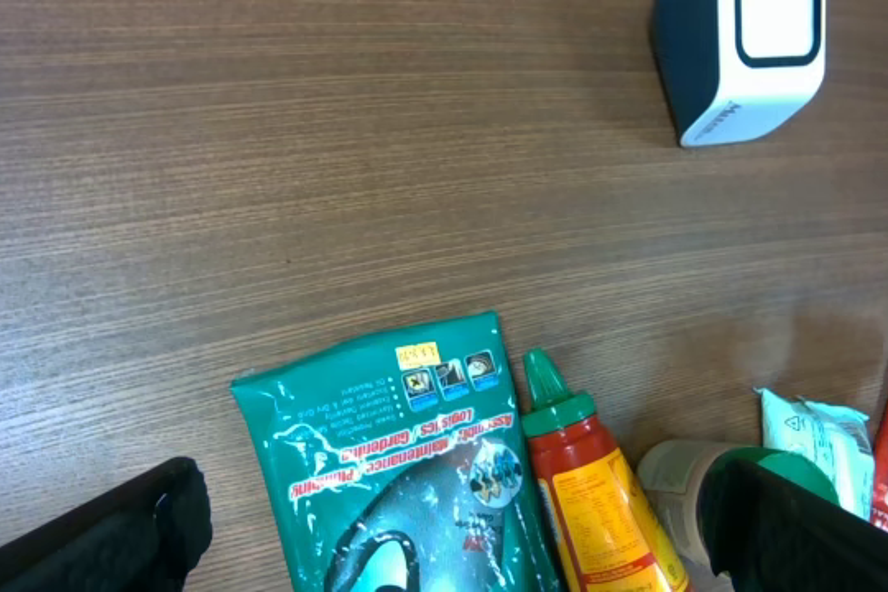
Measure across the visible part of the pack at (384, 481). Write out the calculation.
Actual size ≈ 12.6 cm
Edges: (274, 508), (523, 449)
Size in pixels = √((523 - 274)² + (508 - 449)²) = 256 px
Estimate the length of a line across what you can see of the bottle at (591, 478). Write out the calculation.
Actual size ≈ 4.6 cm
Edges: (544, 502), (625, 462)
Size in pixels = √((625 - 544)² + (502 - 462)²) = 90 px
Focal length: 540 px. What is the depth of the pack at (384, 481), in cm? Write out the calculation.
Depth = focal length · actual size / size in pixels = 540 · 12.6 / 256 = 26.6 cm
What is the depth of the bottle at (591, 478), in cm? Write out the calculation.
Depth = focal length · actual size / size in pixels = 540 · 4.6 / 90 = 27.6 cm
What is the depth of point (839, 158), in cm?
42.0
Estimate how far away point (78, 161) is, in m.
0.263
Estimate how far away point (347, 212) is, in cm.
29.8
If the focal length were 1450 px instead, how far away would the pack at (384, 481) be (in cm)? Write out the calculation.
Depth = focal length · actual size / size in pixels = 1450 · 12.6 / 256 = 71.4 cm
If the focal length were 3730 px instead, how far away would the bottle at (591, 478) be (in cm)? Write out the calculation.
Depth = focal length · actual size / size in pixels = 3730 · 4.6 / 90 = 190.6 cm
